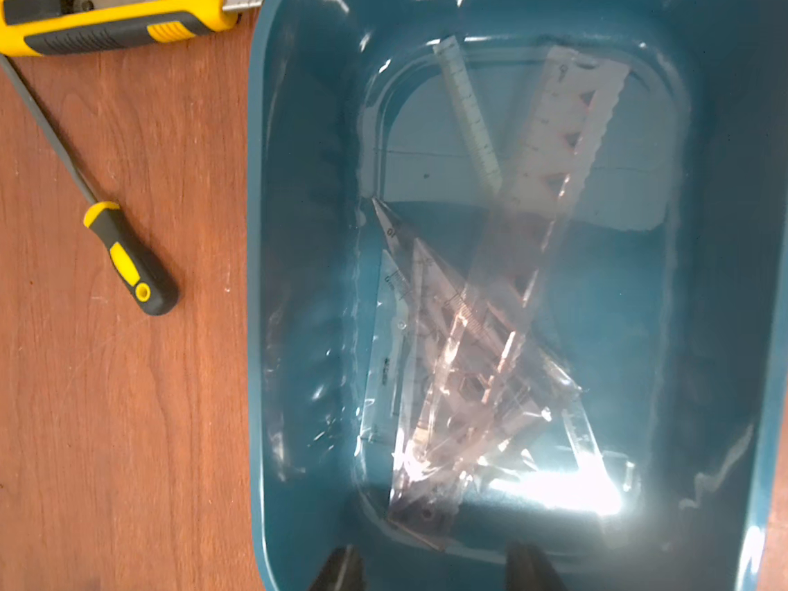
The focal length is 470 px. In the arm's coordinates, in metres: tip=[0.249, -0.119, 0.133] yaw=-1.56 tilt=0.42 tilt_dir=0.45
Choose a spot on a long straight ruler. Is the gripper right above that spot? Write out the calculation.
Long straight ruler: pixel (547, 178)
Going straight down, the gripper lands at: (491, 381)
Gap right in the image ≈ 0.024 m
Gap up in the image ≈ 0.084 m
Image right, in the arm's axes = (cos(yaw), sin(yaw)) = (cos(-1.56), sin(-1.56)) = (0.011, -1.000)
Image up, in the arm's axes = (-sin(yaw), cos(yaw)) = (1.000, 0.011)
Move = gap right * image right + gap up * image up = 0.024 * (0.011, -1.000) + 0.084 * (1.000, 0.011) = (0.084, -0.023) m
New position = tip + move = (0.249, -0.119) + (0.084, -0.023) = (0.333, -0.142) m
Distance to move = sqrt(0.084^2 + (-0.023)^2) = 0.087 m
Lined up (within 0.02 m)? 0.087 >= 0.02, so no
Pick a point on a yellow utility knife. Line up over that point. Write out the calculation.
Yellow utility knife: pixel (107, 5)
Going straight down, the gripper lands at: (491, 381)
Gap right in the image ≈ -0.180 m
Gap up in the image ≈ 0.165 m
Image right, in the arm's axes = (cos(yaw), sin(yaw)) = (cos(-1.56), sin(-1.56)) = (0.011, -1.000)
Image up, in the arm's axes = (-sin(yaw), cos(yaw)) = (1.000, 0.011)
Move = gap right * image right + gap up * image up = -0.180 * (0.011, -1.000) + 0.165 * (1.000, 0.011) = (0.163, 0.182) m
New position = tip + move = (0.249, -0.119) + (0.163, 0.182) = (0.412, 0.063) m
Distance to move = sqrt(0.163^2 + 0.182^2) = 0.244 m
Already lined up (within 0.02 m)? 0.244 >= 0.02, so no
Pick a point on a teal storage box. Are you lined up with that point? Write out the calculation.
Teal storage box: pixel (260, 230)
Going straight down, the gripper lands at: (491, 381)
Gap right in the image ≈ -0.072 m
Gap up in the image ≈ 0.064 m
Image right, in the arm's axes = (cos(yaw), sin(yaw)) = (cos(-1.56), sin(-1.56)) = (0.011, -1.000)
Image up, in the arm's axes = (-sin(yaw), cos(yaw)) = (1.000, 0.011)
Move = gap right * image right + gap up * image up = -0.072 * (0.011, -1.000) + 0.064 * (1.000, 0.011) = (0.063, 0.073) m
New position = tip + move = (0.249, -0.119) + (0.063, 0.073) = (0.312, -0.046) m
Distance to move = sqrt(0.063^2 + 0.073^2) = 0.096 m
Lined up (within 0.02 m)? 0.096 >= 0.02, so no
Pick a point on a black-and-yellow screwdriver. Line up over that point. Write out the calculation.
Black-and-yellow screwdriver: pixel (128, 258)
Going straight down, the gripper lands at: (491, 381)
Gap right in the image ≈ -0.182 m
Gap up in the image ≈ 0.053 m
Image right, in the arm's axes = (cos(yaw), sin(yaw)) = (cos(-1.56), sin(-1.56)) = (0.011, -1.000)
Image up, in the arm's axes = (-sin(yaw), cos(yaw)) = (1.000, 0.011)
Move = gap right * image right + gap up * image up = -0.182 * (0.011, -1.000) + 0.053 * (1.000, 0.011) = (0.051, 0.183) m
New position = tip + move = (0.249, -0.119) + (0.051, 0.183) = (0.300, 0.064) m
Distance to move = sqrt(0.051^2 + 0.183^2) = 0.190 m
Already lined up (within 0.02 m)? 0.190 >= 0.02, so no
